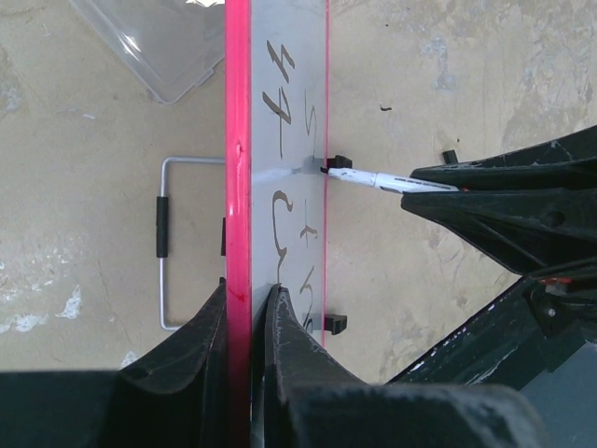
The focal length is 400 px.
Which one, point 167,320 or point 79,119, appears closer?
point 79,119

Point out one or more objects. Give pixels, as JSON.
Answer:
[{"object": "clear plastic box", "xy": [160, 47]}, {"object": "bent metal wire handle", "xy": [162, 243]}]

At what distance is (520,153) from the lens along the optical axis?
0.667 ft

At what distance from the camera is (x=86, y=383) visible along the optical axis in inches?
1.37

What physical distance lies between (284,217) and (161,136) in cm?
22.2

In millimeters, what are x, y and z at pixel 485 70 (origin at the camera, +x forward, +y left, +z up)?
(451, -204, 168)

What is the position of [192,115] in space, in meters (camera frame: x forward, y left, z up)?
(0.347, 0.094, 0.095)

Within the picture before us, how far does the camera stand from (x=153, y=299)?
346 millimetres

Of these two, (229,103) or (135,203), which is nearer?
(229,103)

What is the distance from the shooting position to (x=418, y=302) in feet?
1.451

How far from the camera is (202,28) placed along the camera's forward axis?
0.345 metres

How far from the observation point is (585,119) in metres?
0.506

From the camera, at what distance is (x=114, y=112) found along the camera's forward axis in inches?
12.81

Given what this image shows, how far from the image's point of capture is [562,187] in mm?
189

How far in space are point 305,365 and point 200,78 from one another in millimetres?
323

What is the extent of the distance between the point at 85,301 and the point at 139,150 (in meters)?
0.136

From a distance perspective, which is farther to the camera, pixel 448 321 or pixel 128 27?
pixel 448 321

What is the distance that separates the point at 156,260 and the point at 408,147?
0.903 ft
